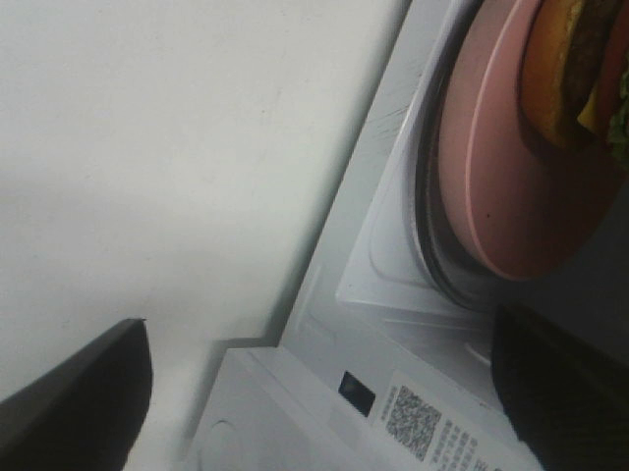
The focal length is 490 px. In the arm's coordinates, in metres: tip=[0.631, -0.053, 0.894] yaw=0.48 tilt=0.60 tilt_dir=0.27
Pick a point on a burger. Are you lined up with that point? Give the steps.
Burger: at (575, 69)
Spot straight below the gripper: (137, 166)
Error right in the image ≈ 0.222 m
Error up in the image ≈ 0.034 m
Image right, in the arm's axes = (cos(yaw), sin(yaw)) = (cos(0.48), sin(0.48)) = (0.887, 0.462)
Image up, in the arm's axes = (-sin(yaw), cos(yaw)) = (-0.462, 0.887)
Move = error right × image right + error up × image up = 0.222 × (0.887, 0.462) + 0.034 × (-0.462, 0.887) = (0.181, 0.133) m
Target = tip + move = (0.631, -0.053) + (0.181, 0.133) = (0.812, 0.080) m
Length of the move = √(0.181² + 0.133²) = 0.225 m
Lined up (within 0.02 m)? 0.225 ≥ 0.02, so no
